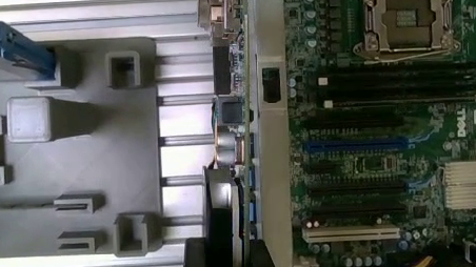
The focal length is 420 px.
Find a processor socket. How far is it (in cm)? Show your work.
Position in the image: (408, 9)
Opposite edges: (364, 20), (452, 17)
Size in pixels = √((452 - 364)² + (20 - 17)²) = 88 px
Actual size ≈ 8.1 cm
Depth = focal length × actual size / size in pixels = 420 × 8.1 / 88 = 38.7 cm
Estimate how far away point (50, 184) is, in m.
0.399
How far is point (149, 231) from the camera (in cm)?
37.1
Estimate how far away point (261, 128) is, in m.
0.235
